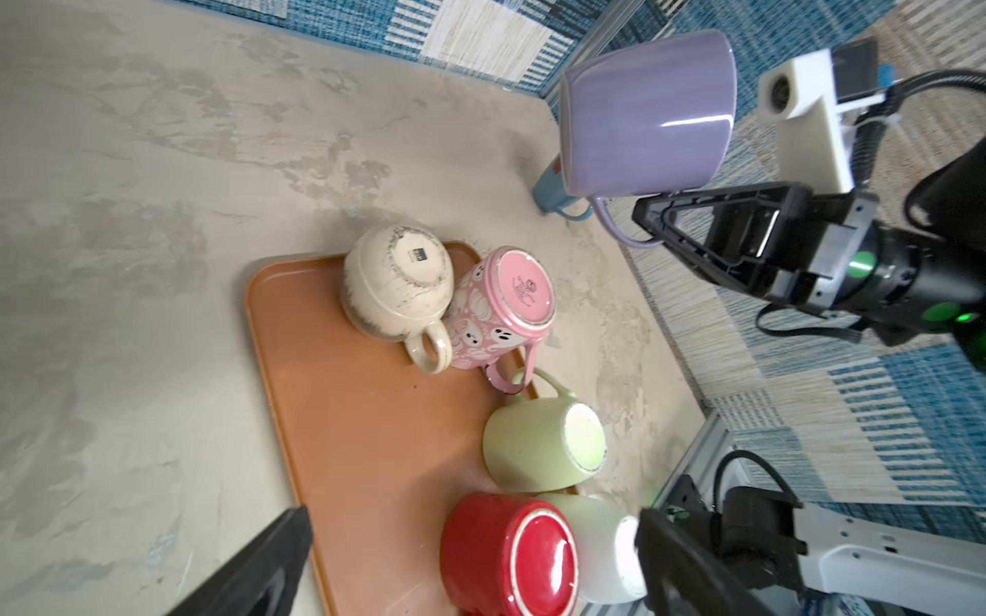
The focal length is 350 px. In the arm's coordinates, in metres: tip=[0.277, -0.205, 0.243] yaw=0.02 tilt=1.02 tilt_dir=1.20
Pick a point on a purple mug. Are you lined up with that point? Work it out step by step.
Purple mug: pixel (646, 117)
Where the gripper would land if it went straight down: (313, 483)
Gap right in the picture ~ 0.103 m
Gap up in the picture ~ 0.178 m
Picture right, in the arm's axes = (cos(yaw), sin(yaw)) = (cos(0.02), sin(0.02)) = (1.000, 0.020)
Picture up, in the arm's axes = (-sin(yaw), cos(yaw)) = (-0.020, 1.000)
Move = gap right * picture right + gap up * picture up = 0.103 * (1.000, 0.020) + 0.178 * (-0.020, 1.000) = (0.099, 0.180) m
Target = tip + move = (0.277, -0.205) + (0.099, 0.180) = (0.376, -0.025) m
Length of the move = sqrt(0.099**2 + 0.180**2) = 0.205 m
Lined up (within 0.02 m)? 0.205 >= 0.02, so no
